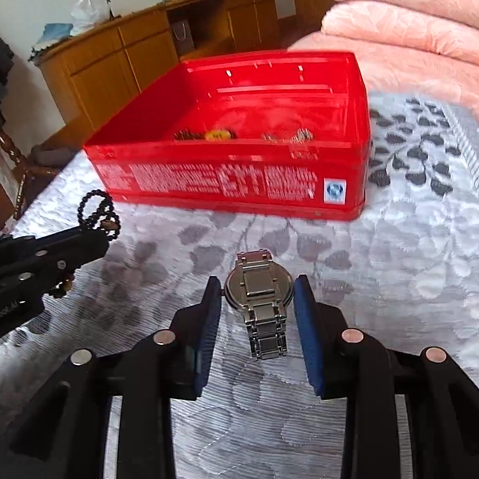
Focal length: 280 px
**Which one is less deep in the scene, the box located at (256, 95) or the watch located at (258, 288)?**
The watch

